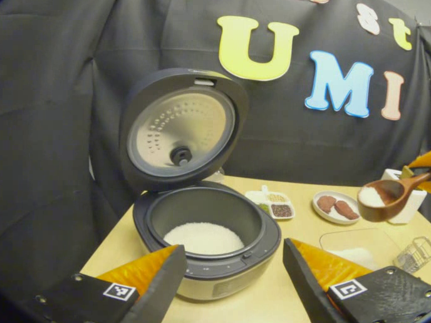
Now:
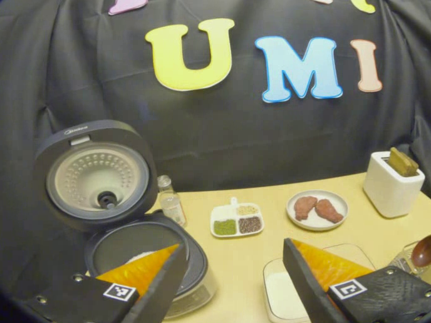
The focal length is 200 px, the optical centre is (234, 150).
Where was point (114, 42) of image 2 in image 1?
[185, 17]
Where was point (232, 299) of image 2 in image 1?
[275, 275]
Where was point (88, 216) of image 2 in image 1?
[150, 170]
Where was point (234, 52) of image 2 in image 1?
[292, 56]
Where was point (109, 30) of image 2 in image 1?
[182, 4]
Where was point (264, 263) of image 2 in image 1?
hidden
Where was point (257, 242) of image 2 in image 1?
[289, 227]
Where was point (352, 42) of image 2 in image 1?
[385, 73]
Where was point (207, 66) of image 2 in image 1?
[267, 62]
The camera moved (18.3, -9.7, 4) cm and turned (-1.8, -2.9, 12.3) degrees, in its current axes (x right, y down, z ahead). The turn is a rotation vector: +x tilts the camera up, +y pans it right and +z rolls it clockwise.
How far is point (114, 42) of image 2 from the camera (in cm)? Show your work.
Same point in image 1: (185, 17)
Lens distortion: too large to triangulate
Depth by eye ≈ 59.0 cm
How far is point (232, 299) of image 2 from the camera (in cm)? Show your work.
Same point in image 1: (275, 275)
Lens distortion: too large to triangulate
Depth by eye ≈ 33.4 cm
